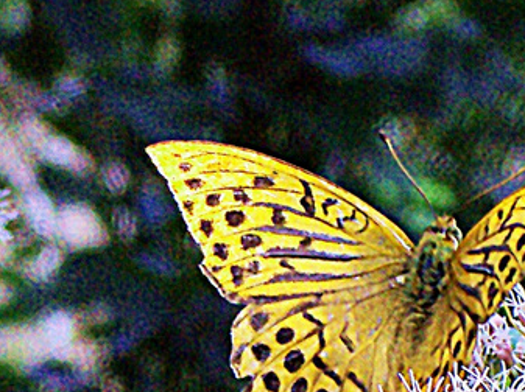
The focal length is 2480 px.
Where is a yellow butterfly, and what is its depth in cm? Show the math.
Pixel: (349, 290)
Opposite edges: (204, 273), (500, 304)
Size in the image = sqrt((500 - 204)^2 + (304 - 273)^2) = 298 px
Actual size ≈ 4.5 cm
Depth = focal length * actual size / size in the image = 2480 * 4.5 / 298 = 37.4 cm
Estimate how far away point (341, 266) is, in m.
0.38
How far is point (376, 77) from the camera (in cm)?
62.2
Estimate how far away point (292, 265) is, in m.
0.38
